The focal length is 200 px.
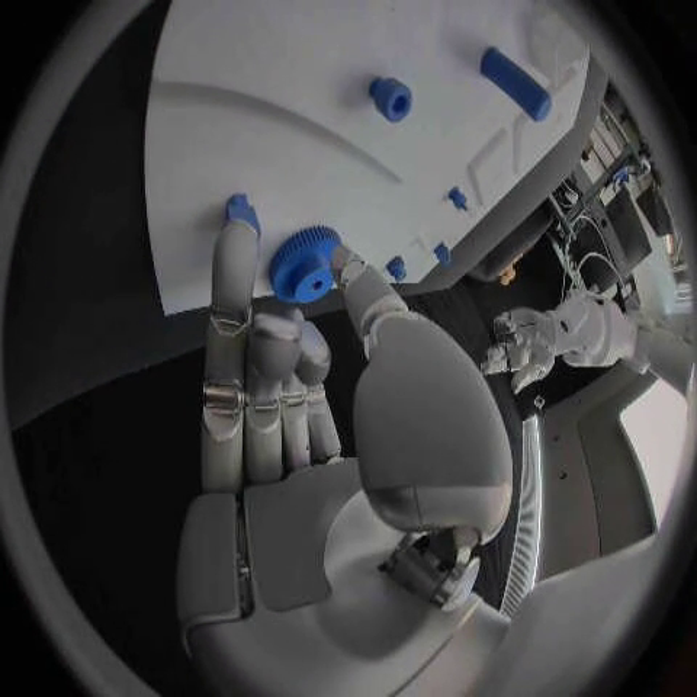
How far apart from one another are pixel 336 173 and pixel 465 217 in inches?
8.88

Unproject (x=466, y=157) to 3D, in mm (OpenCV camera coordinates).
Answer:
(109, -134, 119)

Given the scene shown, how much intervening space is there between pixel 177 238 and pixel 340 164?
0.300ft

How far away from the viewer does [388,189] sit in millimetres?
123

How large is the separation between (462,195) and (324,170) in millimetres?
149

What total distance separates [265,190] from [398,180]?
0.09 m

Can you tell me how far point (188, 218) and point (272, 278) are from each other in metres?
0.07

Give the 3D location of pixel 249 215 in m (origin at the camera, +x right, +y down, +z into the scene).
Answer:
(-0.040, -0.046, 0.071)

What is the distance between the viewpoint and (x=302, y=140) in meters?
0.07

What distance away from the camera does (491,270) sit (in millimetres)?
1043

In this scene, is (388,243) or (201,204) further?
(388,243)

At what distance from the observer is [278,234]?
110mm

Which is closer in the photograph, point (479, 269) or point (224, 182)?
point (224, 182)

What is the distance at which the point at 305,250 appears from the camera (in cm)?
11.9

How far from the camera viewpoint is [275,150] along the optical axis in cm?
6.7

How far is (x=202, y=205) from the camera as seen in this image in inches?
2.65

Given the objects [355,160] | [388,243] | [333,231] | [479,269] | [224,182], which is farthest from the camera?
[479,269]

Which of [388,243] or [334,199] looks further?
[388,243]

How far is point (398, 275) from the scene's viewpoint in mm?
222

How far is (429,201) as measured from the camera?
0.15m

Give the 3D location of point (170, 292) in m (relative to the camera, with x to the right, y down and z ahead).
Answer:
(-0.106, -0.028, 0.090)

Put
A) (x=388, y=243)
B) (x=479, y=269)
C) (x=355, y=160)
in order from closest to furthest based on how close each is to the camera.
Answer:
(x=355, y=160) < (x=388, y=243) < (x=479, y=269)

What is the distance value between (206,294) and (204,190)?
6.4cm
